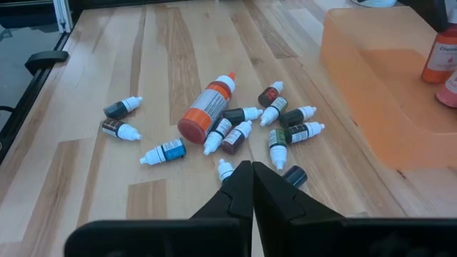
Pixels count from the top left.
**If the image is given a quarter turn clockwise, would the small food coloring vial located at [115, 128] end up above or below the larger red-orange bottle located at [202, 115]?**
above

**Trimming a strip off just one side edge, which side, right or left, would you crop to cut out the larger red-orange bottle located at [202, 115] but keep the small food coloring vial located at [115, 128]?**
right

